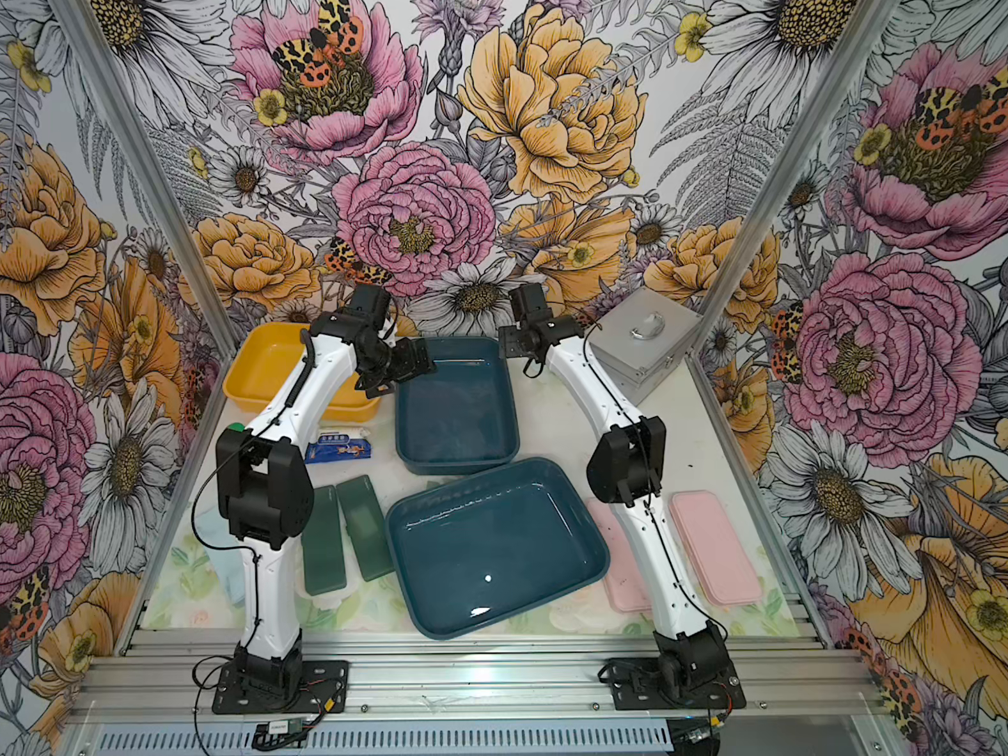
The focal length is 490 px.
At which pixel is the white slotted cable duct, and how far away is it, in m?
(323, 739), 0.718 m
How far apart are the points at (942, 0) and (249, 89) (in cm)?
101.5
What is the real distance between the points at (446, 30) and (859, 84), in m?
0.669
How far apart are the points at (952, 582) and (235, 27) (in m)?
1.304
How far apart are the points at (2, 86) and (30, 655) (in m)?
0.754
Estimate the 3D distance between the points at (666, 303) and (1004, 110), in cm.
57.4
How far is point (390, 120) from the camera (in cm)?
87.4
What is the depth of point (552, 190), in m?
0.974
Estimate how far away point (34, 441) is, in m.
0.669
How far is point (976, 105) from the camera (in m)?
0.609
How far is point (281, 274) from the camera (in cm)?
111.9
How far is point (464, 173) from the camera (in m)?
0.942
